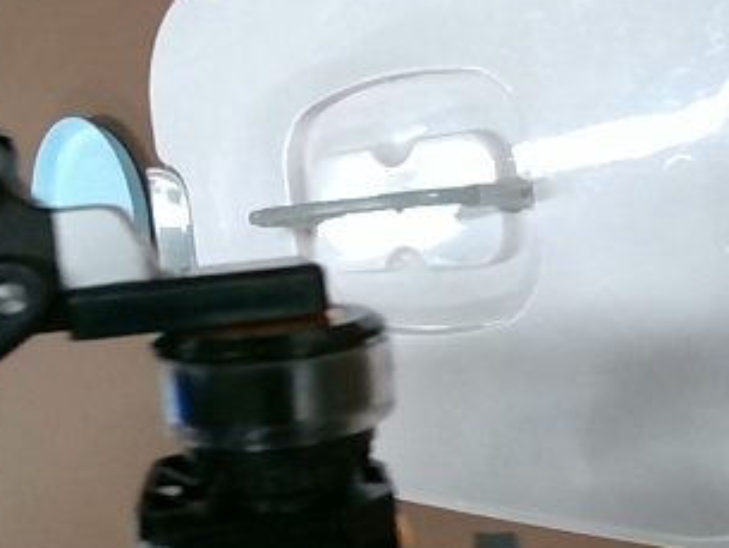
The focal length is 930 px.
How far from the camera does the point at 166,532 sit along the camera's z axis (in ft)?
0.449

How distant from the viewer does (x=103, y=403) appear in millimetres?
873

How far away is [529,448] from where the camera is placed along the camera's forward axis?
33.9cm

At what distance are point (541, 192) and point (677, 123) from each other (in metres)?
0.055

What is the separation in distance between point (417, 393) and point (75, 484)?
66.7 cm

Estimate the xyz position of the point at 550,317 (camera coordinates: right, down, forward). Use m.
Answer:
(0.065, 0.015, 0.321)

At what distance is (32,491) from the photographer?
102.1 cm

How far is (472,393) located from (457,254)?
5.3 centimetres

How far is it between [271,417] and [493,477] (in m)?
0.234

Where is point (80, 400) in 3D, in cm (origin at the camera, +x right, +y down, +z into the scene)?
(-27.5, 12.2, 90.9)

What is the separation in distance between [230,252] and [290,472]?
311 millimetres

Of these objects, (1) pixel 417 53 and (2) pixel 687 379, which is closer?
(2) pixel 687 379

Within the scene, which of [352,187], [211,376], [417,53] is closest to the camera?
[211,376]

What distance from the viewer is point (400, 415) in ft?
1.258

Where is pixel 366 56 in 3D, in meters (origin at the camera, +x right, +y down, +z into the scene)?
(0.001, -0.085, 0.358)

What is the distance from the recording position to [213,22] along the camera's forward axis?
1.363 feet

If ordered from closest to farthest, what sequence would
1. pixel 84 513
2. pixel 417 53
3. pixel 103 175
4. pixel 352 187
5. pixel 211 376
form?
pixel 211 376, pixel 417 53, pixel 352 187, pixel 103 175, pixel 84 513

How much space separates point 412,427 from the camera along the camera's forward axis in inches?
14.94

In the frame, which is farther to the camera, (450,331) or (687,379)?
(450,331)

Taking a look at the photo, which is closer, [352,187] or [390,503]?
[390,503]

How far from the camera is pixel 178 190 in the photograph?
45.8 cm

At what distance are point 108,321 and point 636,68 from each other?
0.200 m

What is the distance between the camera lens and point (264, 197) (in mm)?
416
